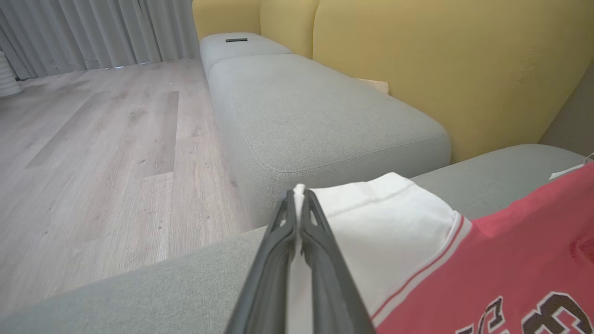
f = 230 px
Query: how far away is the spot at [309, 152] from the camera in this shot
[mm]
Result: 496 mm
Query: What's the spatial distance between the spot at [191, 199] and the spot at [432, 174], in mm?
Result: 810 mm
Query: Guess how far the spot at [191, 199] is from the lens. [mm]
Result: 876 mm
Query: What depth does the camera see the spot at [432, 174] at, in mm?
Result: 419 mm
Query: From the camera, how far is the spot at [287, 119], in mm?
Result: 592 mm
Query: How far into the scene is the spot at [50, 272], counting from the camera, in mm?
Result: 630 mm
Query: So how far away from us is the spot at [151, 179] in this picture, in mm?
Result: 974 mm
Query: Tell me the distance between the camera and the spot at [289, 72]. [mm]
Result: 917 mm
